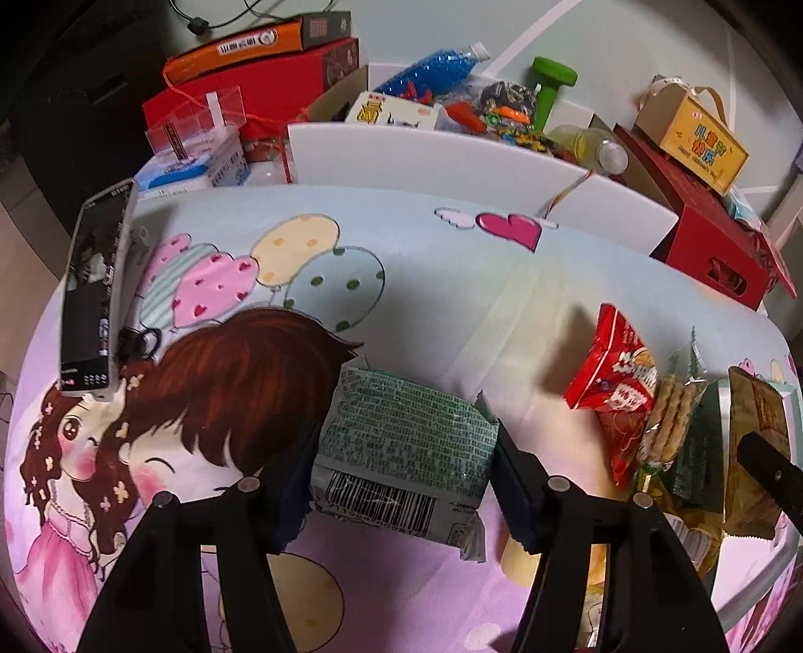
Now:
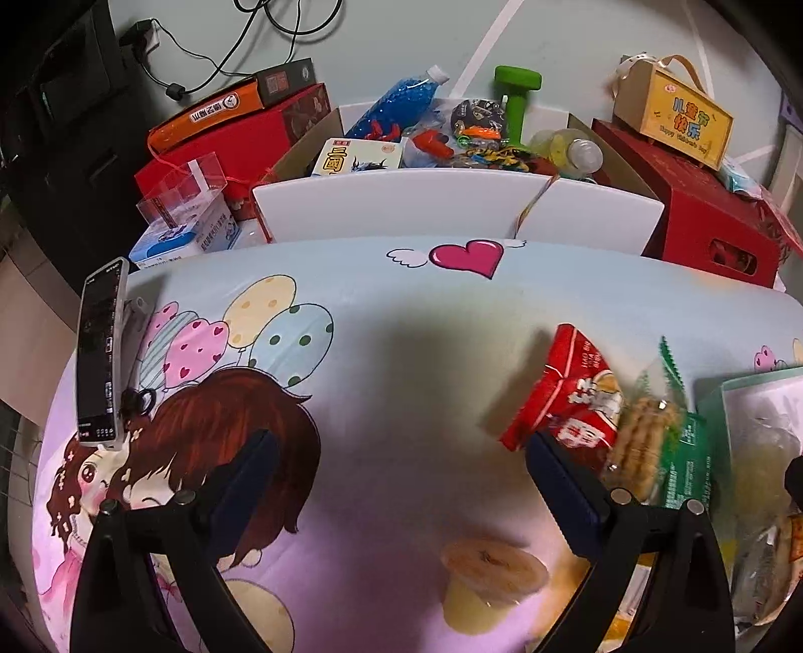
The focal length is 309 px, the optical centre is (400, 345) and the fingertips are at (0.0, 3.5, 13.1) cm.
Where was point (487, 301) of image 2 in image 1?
[533, 272]
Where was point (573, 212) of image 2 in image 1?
[601, 206]
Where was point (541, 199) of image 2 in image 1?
[576, 188]
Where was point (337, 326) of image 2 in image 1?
[388, 274]
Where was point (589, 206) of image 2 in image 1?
[616, 204]
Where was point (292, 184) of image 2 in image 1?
[331, 126]
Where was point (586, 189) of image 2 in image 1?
[616, 188]
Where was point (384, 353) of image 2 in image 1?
[439, 308]
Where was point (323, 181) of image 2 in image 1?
[362, 129]
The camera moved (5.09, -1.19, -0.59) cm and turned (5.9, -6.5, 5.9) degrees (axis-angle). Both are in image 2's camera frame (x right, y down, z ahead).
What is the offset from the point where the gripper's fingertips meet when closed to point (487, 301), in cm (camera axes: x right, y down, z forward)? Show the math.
Same point in image 1: (533, 272)
Lens distortion: too large to triangulate
Depth ≈ 19.4 cm
Right of the camera ≈ 5.7 cm
Down from the camera ≈ -2.9 cm
From the fingertips = (right, down, depth) - fingertips = (5.7, -2.9, 19.4) - (0.0, 3.5, 13.1) = (5.7, -6.4, 6.3) cm
Between the fingers? no
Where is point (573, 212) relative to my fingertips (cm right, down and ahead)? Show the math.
Same point in image 1: (601, 206)
Lens distortion: too large to triangulate
Depth ≈ 22.9 cm
Right of the camera ≈ 15.8 cm
Down from the camera ≈ -12.1 cm
From the fingertips = (right, down, depth) - fingertips = (15.8, -12.1, 22.9) - (0.0, 3.5, 13.1) = (15.8, -15.6, 9.8) cm
Between the fingers? no
